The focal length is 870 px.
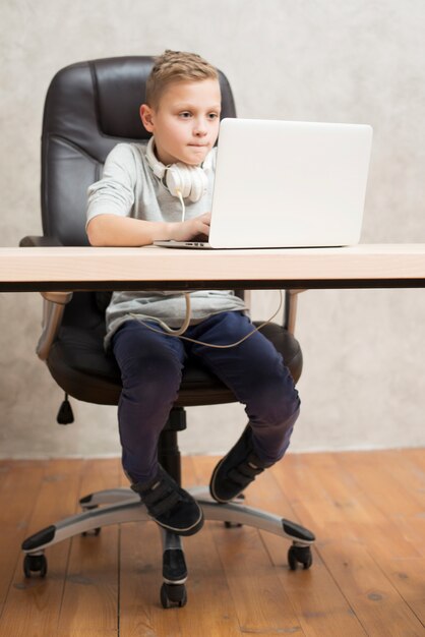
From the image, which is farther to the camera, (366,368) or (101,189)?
(366,368)

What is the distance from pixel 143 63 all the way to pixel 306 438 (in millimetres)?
1285

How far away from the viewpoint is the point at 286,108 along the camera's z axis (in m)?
2.54

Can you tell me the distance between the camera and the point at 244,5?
248cm

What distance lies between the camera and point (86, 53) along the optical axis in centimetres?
244

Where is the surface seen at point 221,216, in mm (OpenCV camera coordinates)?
(12, -139, 1181)

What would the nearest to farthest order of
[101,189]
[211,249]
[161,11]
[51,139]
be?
1. [211,249]
2. [101,189]
3. [51,139]
4. [161,11]

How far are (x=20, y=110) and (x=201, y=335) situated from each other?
111 centimetres

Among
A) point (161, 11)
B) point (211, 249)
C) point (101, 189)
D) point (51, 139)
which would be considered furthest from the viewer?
point (161, 11)

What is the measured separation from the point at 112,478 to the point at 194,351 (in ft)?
2.92

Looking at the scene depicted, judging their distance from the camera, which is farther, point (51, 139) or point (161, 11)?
point (161, 11)

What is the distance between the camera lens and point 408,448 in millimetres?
2725

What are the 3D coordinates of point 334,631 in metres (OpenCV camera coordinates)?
(0.22, 0.56, 1.55)

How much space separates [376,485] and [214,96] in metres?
1.22

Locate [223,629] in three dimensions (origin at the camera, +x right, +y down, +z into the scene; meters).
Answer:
(0.02, 0.56, 1.56)

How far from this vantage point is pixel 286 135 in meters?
1.19

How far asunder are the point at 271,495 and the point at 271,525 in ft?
1.51

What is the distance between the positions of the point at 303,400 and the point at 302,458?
181 mm

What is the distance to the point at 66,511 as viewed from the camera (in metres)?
2.18

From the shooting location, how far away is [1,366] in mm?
2564

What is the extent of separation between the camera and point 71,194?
1928 mm

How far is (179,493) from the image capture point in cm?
165
